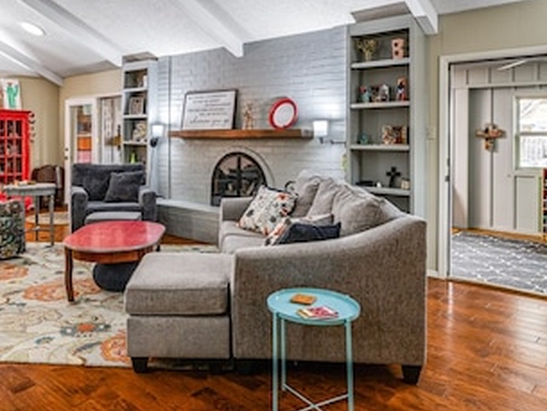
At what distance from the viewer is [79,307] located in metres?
3.52

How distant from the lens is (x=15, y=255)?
4.75m

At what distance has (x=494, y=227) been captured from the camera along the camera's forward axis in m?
7.30

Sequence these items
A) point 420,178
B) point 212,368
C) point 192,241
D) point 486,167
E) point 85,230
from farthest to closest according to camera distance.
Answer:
point 486,167
point 192,241
point 420,178
point 85,230
point 212,368

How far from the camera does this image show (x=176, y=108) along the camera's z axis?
644 centimetres

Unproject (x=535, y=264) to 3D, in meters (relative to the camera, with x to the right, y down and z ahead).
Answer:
(2.50, 0.52, 5.55)

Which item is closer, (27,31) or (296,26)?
(296,26)

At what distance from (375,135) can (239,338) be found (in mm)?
3136

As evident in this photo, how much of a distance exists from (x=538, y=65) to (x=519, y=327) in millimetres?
4112

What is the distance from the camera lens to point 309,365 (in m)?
2.94

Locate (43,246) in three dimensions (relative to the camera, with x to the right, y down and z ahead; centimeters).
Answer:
(-257, 46, 526)

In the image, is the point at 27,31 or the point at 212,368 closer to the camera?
the point at 212,368

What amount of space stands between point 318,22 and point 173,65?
7.49ft

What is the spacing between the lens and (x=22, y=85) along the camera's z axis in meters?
7.80

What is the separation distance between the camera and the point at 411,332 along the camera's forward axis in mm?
2726

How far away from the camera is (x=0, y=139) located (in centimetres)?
718

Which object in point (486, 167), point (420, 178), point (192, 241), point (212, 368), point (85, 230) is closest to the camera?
point (212, 368)

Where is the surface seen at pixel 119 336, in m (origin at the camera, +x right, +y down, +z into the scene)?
(-0.98, 0.81, 3.11)

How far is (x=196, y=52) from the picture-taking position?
6.14 m

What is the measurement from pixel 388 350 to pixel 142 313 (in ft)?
4.13

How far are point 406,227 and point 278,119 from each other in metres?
3.14

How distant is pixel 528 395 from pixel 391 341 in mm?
688

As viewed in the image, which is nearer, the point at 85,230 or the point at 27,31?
the point at 85,230
